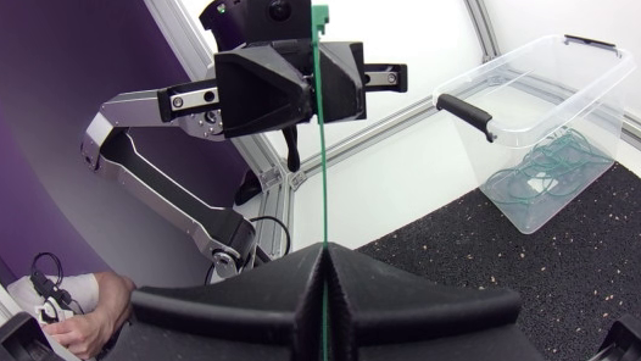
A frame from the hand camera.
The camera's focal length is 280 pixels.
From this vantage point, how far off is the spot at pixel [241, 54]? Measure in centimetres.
12.5

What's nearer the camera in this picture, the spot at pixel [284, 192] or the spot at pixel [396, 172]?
spot at pixel [396, 172]

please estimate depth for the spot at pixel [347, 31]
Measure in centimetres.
62.8

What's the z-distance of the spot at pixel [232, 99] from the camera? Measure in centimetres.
14.4

